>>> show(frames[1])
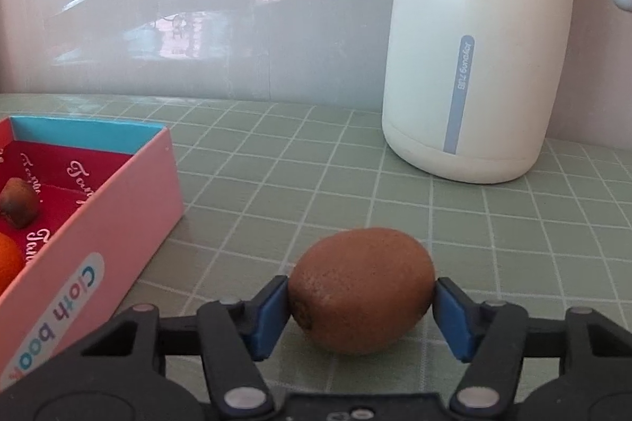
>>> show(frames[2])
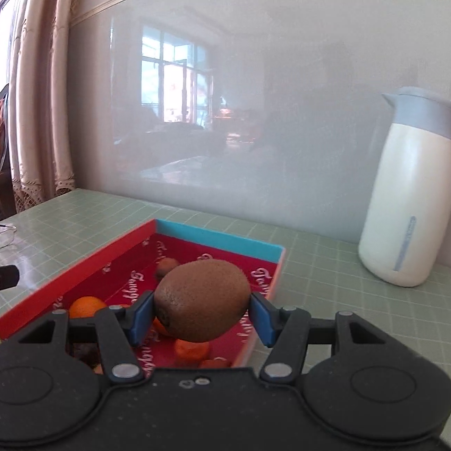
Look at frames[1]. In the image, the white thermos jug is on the right.
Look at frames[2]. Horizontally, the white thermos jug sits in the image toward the right.
